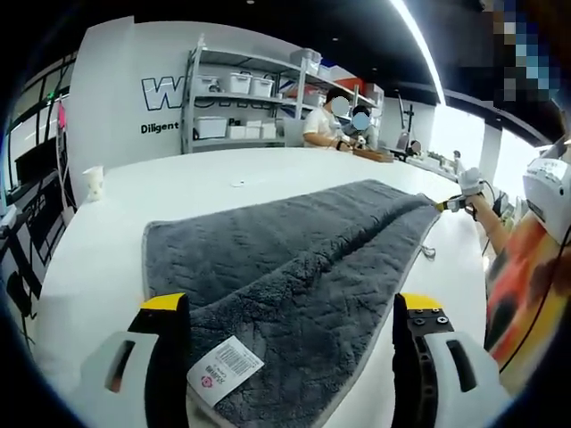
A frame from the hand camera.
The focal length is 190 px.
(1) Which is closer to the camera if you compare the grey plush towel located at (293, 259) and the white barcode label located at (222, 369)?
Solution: white barcode label
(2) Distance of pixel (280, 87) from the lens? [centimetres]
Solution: 273.5
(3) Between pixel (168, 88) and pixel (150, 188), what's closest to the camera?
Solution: pixel (150, 188)
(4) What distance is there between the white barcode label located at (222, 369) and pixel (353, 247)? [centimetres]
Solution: 22.8
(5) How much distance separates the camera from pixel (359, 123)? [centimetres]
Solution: 196.2
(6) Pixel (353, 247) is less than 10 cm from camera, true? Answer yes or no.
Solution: No
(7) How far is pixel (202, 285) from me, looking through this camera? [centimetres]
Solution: 17.2
